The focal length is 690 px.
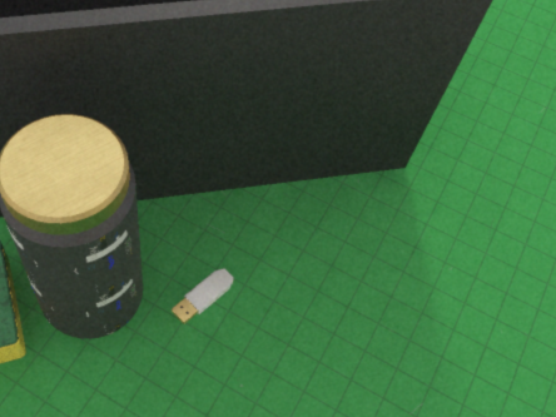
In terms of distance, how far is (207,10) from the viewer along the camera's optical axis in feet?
1.144

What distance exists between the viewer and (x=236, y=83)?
39.8cm

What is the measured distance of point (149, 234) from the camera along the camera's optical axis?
1.539 feet

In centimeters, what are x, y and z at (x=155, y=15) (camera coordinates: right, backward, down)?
(-6.1, -34.3, -9.7)

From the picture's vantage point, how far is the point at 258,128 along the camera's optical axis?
441 mm

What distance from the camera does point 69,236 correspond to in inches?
12.37

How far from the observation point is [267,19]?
36.0 cm

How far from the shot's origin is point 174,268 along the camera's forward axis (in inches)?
18.05

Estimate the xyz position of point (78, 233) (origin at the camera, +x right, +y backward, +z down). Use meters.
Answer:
(-0.093, -0.315, 0.012)

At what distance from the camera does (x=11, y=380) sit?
0.405m

